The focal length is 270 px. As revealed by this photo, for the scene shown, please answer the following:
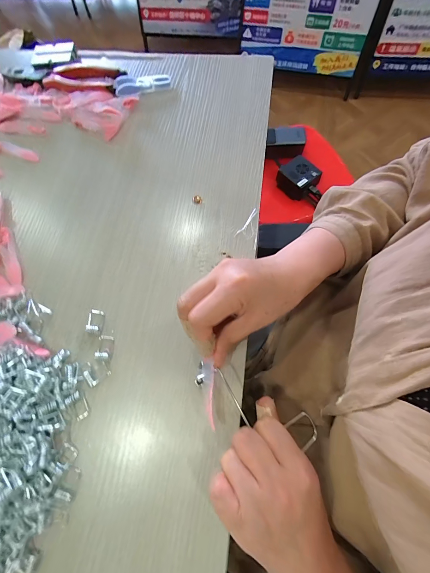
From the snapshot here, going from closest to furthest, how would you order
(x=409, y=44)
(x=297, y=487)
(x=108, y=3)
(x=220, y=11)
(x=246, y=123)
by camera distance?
1. (x=297, y=487)
2. (x=246, y=123)
3. (x=409, y=44)
4. (x=220, y=11)
5. (x=108, y=3)

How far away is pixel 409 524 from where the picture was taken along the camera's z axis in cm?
14.6

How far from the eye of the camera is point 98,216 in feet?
1.034

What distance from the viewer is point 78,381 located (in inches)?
9.87

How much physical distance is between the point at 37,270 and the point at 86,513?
23.8 cm

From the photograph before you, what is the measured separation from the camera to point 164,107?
0.376 metres

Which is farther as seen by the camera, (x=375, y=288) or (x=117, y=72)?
(x=117, y=72)

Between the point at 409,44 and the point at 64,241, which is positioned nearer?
the point at 64,241

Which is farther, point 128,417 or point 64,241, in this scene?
point 64,241

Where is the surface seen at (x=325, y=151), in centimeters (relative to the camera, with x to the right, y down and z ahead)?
(29.4, -35.8, 70.5)

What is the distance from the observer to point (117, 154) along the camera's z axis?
0.352 meters

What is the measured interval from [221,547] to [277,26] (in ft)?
6.085

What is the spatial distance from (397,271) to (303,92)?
1.617m

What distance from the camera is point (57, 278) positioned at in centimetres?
29.2

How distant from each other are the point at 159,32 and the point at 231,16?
0.505m

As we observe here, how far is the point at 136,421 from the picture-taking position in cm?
24.2

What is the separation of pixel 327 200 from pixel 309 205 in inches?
13.21

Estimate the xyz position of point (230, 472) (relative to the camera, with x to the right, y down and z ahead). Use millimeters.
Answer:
(11, 137, 196)

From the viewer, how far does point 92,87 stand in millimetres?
381

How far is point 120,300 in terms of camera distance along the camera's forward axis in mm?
279

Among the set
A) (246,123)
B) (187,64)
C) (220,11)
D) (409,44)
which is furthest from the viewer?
(220,11)

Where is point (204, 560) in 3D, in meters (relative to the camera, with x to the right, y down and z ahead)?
(-0.008, 0.206, 0.200)

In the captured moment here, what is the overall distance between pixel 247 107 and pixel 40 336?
1.255 ft
